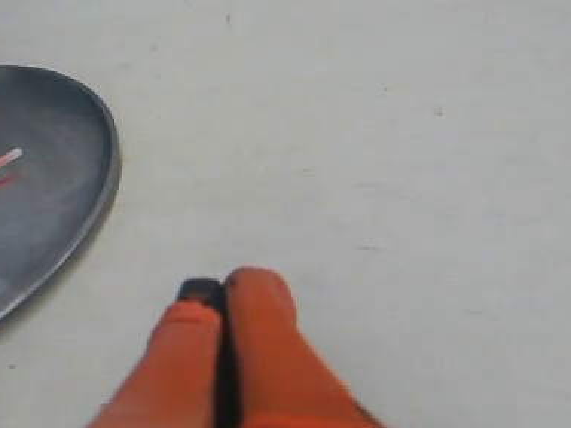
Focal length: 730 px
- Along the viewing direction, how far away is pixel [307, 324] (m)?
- Looks like 0.30 m.
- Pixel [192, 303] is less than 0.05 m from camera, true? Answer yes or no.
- No.
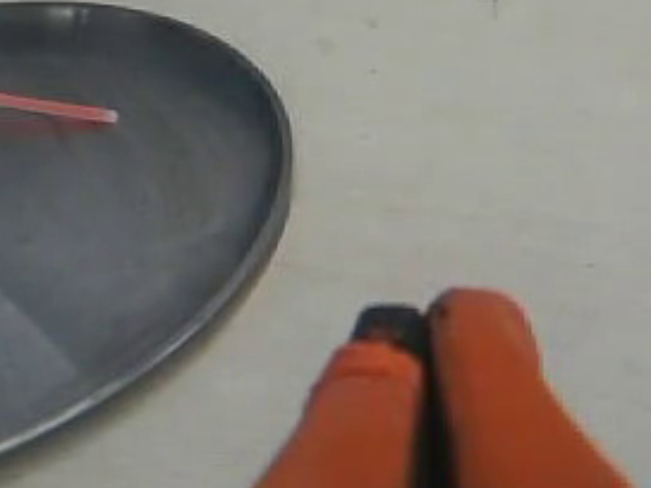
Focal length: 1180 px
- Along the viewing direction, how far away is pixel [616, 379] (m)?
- Looks like 0.33 m.
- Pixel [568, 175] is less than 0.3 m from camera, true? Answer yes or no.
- No.
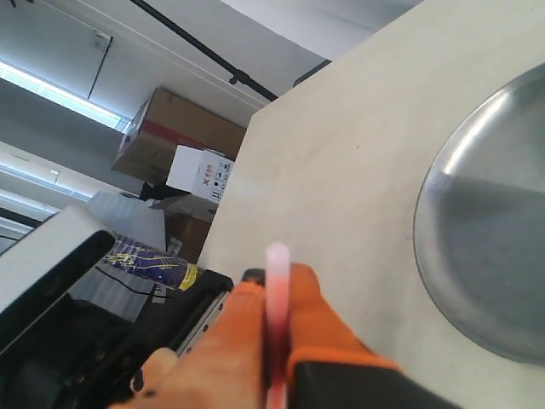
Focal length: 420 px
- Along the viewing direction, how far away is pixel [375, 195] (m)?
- Looks like 0.53 m.
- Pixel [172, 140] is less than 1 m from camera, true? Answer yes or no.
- No.
